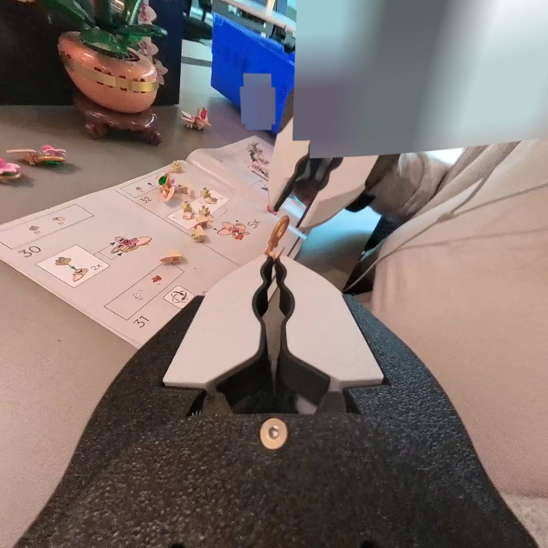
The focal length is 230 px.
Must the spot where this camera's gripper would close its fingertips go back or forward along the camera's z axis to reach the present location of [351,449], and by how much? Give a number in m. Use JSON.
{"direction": "back", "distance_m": 0.097}

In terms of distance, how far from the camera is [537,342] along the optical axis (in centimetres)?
10.2

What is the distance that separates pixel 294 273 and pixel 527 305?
11.6 cm

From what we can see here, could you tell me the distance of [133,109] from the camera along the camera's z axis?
0.802ft

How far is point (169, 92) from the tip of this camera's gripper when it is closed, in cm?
37.3

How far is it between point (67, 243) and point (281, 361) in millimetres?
177

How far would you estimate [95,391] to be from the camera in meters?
0.117

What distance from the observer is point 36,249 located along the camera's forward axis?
151 millimetres

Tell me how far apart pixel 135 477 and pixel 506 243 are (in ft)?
0.651

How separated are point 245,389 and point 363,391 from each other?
3.5 centimetres

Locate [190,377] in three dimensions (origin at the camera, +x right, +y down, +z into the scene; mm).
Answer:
(-24, 29, 65)

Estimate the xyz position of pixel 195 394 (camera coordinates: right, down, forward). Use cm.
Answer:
(-2.1, 3.2, 6.1)

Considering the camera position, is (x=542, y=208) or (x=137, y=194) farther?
(x=137, y=194)

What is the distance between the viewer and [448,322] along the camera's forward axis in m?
0.135

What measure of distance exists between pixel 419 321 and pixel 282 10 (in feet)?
16.853

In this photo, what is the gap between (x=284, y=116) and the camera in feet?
0.528

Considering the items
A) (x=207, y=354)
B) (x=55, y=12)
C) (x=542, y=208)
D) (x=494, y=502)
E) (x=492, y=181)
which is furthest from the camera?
(x=55, y=12)

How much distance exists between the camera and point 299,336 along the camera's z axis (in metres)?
0.077

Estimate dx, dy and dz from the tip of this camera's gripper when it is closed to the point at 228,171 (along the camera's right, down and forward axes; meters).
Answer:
(-0.058, -0.122, 0.147)

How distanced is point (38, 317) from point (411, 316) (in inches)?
8.94

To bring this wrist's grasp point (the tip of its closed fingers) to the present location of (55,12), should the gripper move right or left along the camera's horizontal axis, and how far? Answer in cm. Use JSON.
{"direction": "left", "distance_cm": 20.5}

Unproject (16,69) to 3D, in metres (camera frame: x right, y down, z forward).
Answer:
(-0.245, -0.195, 0.219)

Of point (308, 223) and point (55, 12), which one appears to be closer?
point (308, 223)

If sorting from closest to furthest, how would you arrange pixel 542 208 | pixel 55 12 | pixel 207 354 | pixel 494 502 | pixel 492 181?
pixel 494 502, pixel 207 354, pixel 542 208, pixel 492 181, pixel 55 12

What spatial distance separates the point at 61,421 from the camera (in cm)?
10.6

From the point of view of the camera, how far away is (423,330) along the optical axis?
144 millimetres

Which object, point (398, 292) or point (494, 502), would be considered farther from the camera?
point (398, 292)
